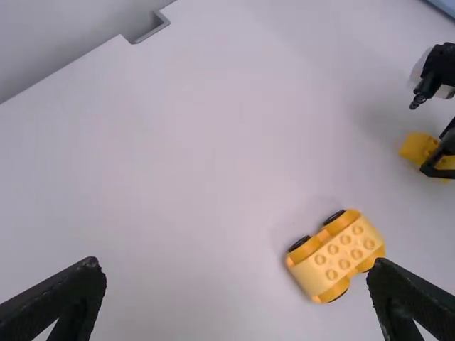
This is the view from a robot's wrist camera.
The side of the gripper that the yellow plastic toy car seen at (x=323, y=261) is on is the right.
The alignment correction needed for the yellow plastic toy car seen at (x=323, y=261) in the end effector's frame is 8.1 cm right and 11.1 cm down.
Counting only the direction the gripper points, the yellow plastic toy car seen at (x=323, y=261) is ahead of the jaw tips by 12.1 cm.
